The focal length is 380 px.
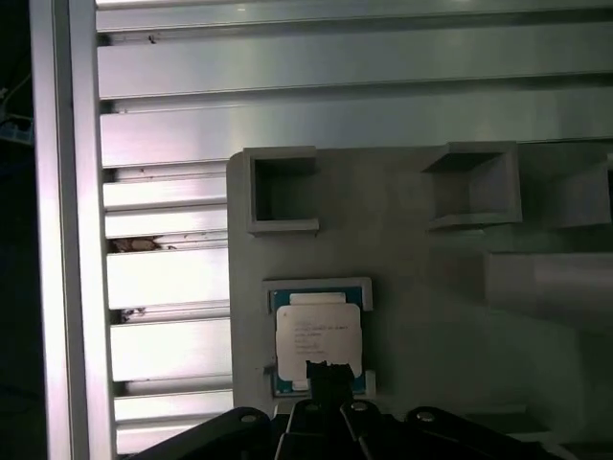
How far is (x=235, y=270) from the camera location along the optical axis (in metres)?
0.206

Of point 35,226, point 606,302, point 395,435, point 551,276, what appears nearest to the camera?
point 395,435

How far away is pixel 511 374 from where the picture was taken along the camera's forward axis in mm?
209

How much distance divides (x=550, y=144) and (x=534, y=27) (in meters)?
0.072

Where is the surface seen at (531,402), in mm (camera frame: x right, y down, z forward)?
(125, 94, 209)

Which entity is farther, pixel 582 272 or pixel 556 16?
pixel 556 16

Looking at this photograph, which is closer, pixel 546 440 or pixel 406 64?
pixel 546 440

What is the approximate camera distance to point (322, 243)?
208 millimetres

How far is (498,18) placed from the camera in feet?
0.734

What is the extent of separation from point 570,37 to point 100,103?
27.9 cm

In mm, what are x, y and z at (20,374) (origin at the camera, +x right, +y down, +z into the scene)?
(-761, 371, 997)

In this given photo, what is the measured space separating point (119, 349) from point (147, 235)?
0.065 meters

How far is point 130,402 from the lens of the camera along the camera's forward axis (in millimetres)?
209

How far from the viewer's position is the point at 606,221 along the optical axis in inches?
6.84

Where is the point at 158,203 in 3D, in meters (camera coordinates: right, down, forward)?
(-0.084, -0.018, 0.214)

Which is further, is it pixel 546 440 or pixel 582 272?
pixel 546 440

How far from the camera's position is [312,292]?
195mm

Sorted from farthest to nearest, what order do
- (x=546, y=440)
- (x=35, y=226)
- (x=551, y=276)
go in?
(x=35, y=226) → (x=546, y=440) → (x=551, y=276)

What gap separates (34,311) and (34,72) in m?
1.016

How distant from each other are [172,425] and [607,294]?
21.4 centimetres

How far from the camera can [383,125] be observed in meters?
0.217

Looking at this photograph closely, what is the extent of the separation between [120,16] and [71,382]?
8.26 inches

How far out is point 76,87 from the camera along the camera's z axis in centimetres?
21.5
